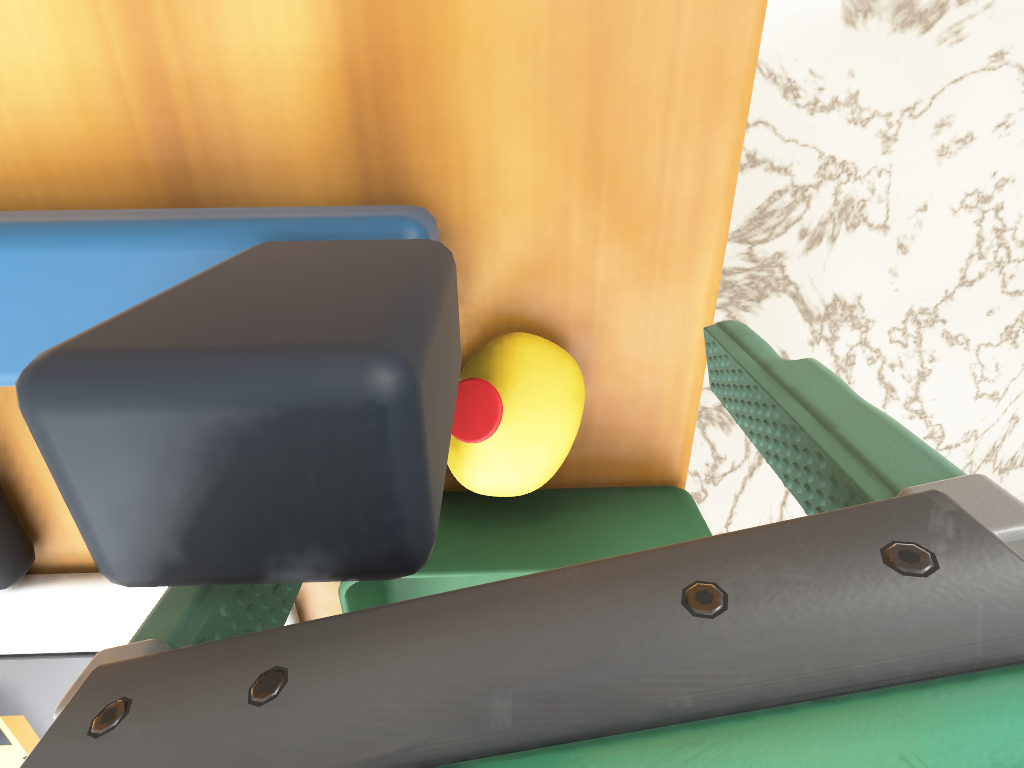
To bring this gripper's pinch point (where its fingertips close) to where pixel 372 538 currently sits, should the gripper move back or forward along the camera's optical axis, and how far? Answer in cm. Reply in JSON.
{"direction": "back", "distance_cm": 7.4}

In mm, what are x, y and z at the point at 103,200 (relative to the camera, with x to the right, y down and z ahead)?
(-131, -59, 168)

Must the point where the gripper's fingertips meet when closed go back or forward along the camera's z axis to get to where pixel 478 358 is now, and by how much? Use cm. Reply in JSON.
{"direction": "forward", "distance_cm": 2.6}

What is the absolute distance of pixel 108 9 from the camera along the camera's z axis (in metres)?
0.146

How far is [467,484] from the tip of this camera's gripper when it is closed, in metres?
0.041

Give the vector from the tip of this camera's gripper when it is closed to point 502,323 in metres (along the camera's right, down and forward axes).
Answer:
(-0.004, -0.028, 0.038)

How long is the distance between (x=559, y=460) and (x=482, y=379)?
42 millimetres

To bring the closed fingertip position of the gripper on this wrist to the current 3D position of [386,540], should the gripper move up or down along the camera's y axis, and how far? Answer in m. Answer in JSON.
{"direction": "down", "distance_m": 0.017}

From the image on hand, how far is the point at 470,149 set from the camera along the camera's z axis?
0.165 metres

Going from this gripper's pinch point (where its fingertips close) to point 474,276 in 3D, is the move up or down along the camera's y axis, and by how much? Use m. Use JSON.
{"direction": "up", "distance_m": 0.044}

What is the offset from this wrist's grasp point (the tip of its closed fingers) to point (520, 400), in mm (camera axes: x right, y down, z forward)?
(2, -1, 15)

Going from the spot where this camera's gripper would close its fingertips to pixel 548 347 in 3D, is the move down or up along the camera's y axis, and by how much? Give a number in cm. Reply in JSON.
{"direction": "up", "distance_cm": 1.9}

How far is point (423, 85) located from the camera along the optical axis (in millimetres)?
156

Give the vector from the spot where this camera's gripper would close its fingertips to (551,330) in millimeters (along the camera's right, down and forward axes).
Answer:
(14, -26, 40)

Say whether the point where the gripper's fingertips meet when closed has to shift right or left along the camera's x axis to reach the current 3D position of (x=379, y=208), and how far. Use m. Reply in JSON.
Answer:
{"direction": "left", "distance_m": 0.041}

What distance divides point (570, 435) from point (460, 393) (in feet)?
0.137

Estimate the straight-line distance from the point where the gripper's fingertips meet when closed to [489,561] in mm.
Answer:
65

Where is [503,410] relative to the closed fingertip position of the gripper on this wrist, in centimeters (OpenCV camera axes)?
(-0.3, 0.2, 1.3)

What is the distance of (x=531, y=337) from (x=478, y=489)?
0.181 feet

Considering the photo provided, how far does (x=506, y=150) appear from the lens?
16.5cm
